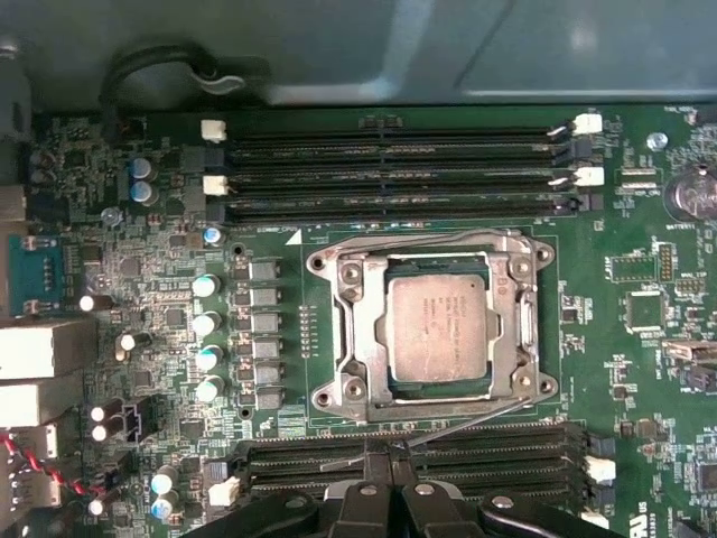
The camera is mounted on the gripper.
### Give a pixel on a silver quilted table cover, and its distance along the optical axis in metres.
I don't see a silver quilted table cover.

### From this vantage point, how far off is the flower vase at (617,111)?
This image doesn't seem to have a flower vase in it.

### Could you estimate how far the spot at pixel (455,18) is from the camera?
About 0.122 m

### distance camera the spot at pixel (252,283)
About 0.177 m

